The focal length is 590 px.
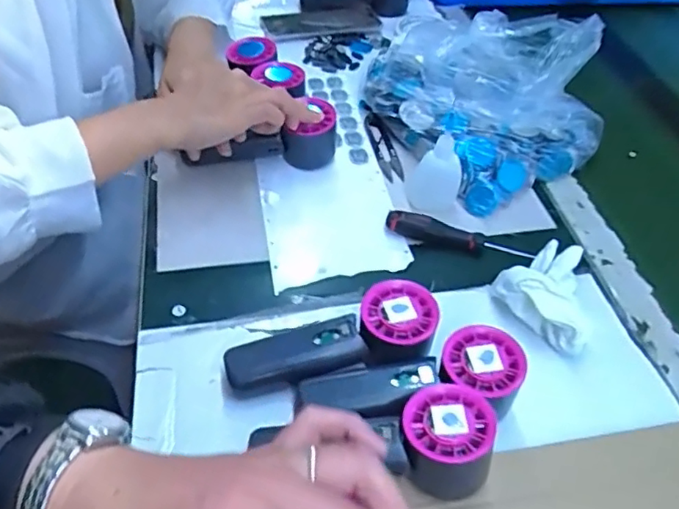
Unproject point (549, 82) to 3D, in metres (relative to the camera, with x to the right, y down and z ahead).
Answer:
(0.219, -0.180, 0.615)

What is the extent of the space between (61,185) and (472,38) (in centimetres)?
48.0

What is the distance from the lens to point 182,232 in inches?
21.54

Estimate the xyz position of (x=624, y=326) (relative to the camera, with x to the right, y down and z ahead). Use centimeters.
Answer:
(24.1, 6.1, 49.9)

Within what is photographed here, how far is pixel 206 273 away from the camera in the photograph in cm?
51.8

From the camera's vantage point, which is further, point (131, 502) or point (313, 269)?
point (313, 269)

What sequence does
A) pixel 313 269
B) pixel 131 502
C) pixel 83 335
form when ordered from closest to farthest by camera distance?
pixel 131 502, pixel 313 269, pixel 83 335

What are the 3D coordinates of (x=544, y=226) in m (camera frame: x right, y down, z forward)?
(0.199, -0.027, 0.574)

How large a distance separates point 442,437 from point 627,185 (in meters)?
0.699

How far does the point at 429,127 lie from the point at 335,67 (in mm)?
202

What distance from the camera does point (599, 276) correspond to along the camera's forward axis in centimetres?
54.9

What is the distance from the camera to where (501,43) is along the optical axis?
0.688 metres

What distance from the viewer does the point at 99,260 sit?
70.8cm

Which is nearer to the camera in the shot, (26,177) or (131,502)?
(131,502)

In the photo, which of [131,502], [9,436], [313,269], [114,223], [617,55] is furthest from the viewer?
[617,55]

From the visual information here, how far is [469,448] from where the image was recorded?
1.170 ft

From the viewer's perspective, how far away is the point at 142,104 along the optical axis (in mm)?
547

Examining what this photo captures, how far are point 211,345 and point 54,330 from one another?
0.414m

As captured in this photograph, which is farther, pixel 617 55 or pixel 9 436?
pixel 617 55

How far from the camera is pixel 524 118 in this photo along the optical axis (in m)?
0.598

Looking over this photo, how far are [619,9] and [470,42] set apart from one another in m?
0.436

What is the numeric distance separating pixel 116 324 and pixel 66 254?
13.3 centimetres

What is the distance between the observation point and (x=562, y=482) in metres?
0.401
